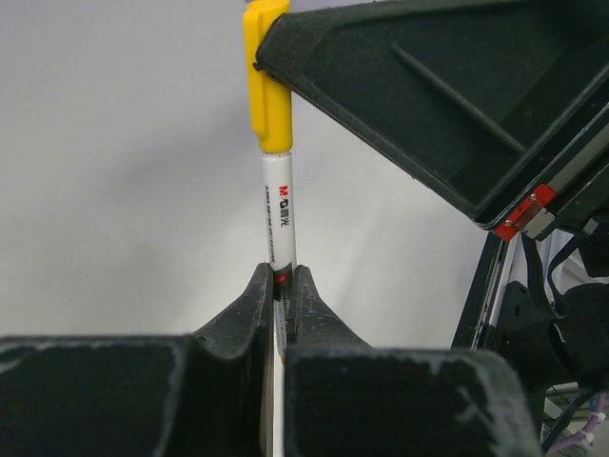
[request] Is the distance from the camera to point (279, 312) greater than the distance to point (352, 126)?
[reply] Yes
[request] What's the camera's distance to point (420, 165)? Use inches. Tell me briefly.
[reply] The z-distance from the camera to point (420, 165) is 4.4 inches.
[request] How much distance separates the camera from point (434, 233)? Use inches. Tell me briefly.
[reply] Looking through the camera, point (434, 233) is about 18.8 inches away.
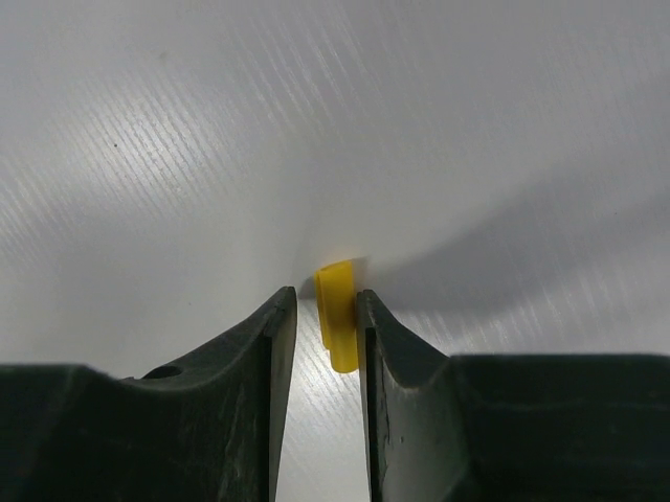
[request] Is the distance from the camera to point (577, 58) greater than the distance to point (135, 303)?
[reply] No
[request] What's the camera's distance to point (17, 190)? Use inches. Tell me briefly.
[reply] The z-distance from the camera to point (17, 190) is 6.3 inches.
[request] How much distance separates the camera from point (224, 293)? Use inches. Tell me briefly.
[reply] Looking through the camera, point (224, 293) is about 6.3 inches away.
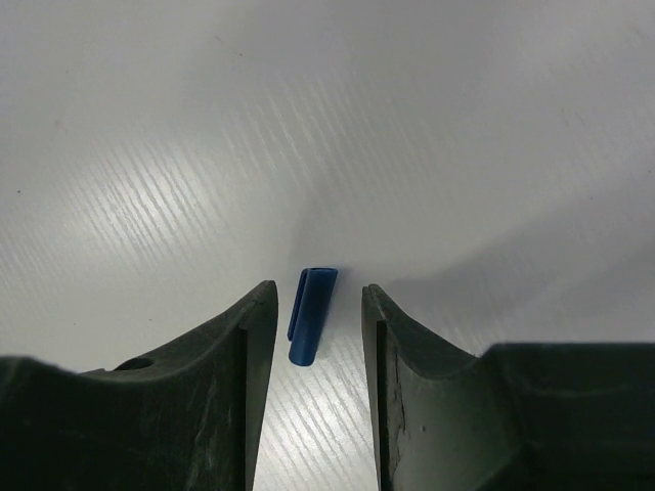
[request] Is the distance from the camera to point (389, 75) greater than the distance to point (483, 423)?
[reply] Yes
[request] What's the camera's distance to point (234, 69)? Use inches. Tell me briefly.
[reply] The z-distance from the camera to point (234, 69) is 6.2 inches.
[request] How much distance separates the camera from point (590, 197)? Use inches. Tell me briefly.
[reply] Looking through the camera, point (590, 197) is about 5.7 inches away.
